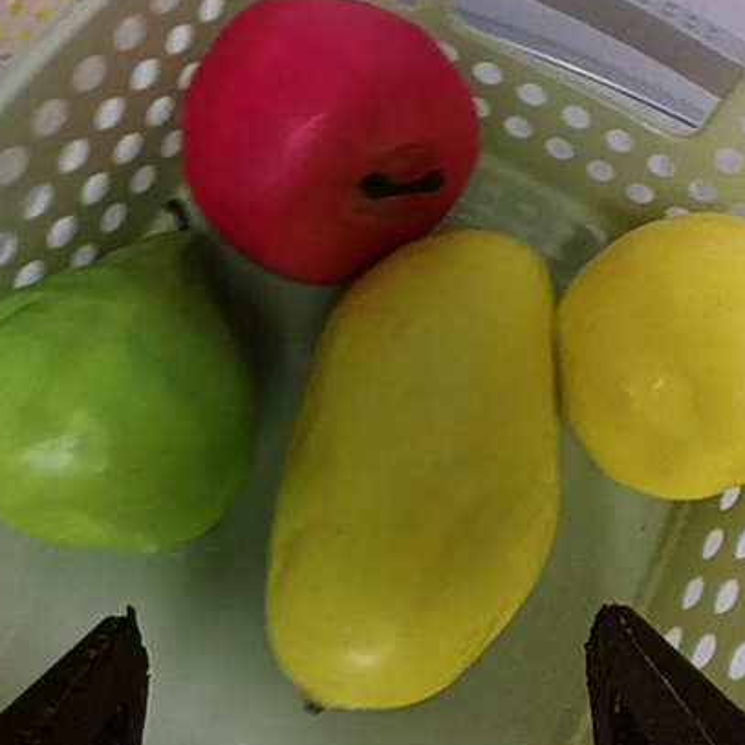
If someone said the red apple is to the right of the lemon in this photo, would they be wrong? yes
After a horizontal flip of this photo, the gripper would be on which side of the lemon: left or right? right
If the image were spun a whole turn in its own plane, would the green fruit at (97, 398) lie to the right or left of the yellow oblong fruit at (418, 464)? left
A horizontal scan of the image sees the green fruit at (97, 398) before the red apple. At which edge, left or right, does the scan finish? right
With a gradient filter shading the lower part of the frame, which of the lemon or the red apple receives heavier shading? the lemon
